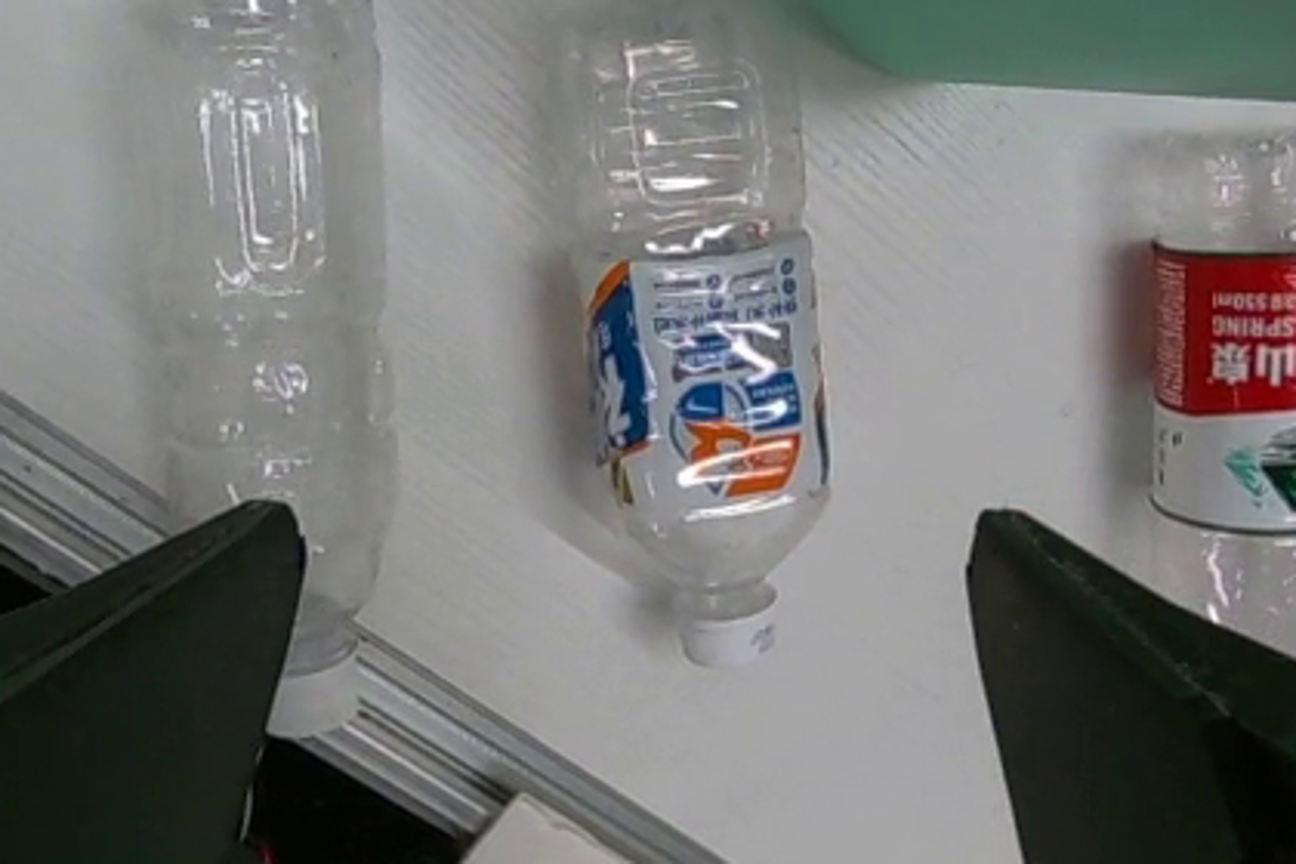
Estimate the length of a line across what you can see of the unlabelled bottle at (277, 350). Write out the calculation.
True size ~ 7.2 cm
Opposite edges: (149, 356), (386, 345)
Size in the image = sqrt((386 - 149)**2 + (356 - 345)**2) = 237 px
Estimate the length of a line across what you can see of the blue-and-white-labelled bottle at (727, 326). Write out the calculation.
True size ~ 6.5 cm
Opposite edges: (583, 337), (817, 320)
Size in the image = sqrt((817 - 583)**2 + (337 - 320)**2) = 235 px
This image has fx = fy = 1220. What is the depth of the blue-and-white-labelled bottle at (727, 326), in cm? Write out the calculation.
Depth = focal length * true size / size in the image = 1220 * 6.5 / 235 = 33.7 cm
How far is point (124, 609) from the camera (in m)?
0.106
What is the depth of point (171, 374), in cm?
35.3
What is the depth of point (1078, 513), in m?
0.432
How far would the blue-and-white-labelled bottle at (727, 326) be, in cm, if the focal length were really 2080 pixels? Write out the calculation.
Depth = focal length * true size / size in the image = 2080 * 6.5 / 235 = 57.5 cm
